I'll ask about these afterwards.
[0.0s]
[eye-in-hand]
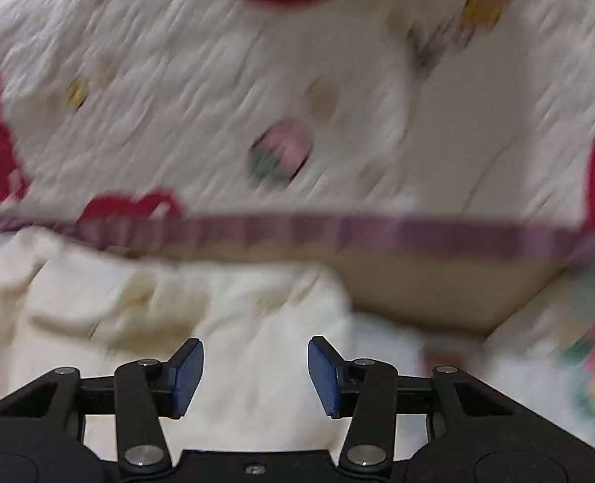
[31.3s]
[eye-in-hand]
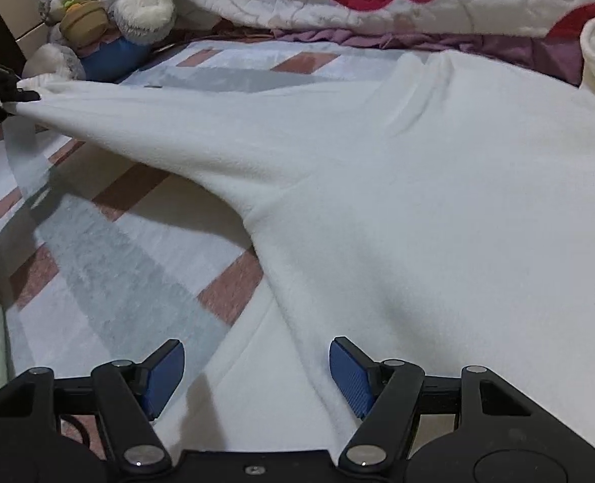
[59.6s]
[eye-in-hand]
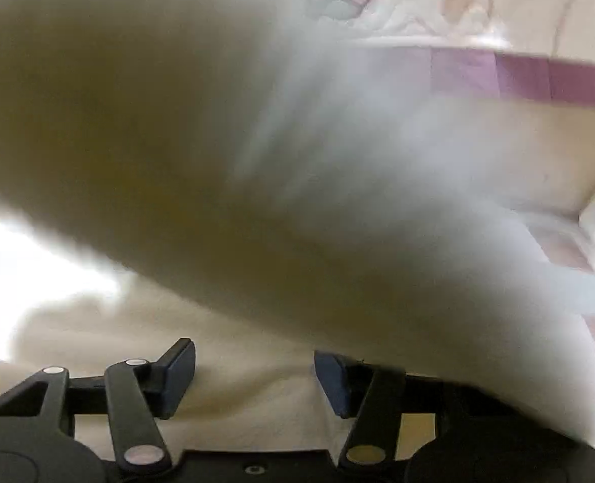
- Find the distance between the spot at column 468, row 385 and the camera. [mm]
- 80 mm
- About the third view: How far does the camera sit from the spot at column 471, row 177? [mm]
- 361 mm
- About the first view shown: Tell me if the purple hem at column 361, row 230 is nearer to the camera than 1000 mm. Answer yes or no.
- yes
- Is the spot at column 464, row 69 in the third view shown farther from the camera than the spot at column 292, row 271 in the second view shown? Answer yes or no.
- yes
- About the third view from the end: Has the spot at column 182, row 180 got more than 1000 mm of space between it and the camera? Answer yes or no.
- no
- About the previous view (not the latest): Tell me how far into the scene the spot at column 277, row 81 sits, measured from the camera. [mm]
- 412 mm
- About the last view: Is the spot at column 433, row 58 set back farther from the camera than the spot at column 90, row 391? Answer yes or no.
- yes
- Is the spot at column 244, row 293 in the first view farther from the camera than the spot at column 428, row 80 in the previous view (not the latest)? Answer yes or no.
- yes
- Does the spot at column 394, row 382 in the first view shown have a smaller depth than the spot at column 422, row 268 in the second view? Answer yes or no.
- yes
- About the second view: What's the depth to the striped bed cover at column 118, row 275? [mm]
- 260 mm
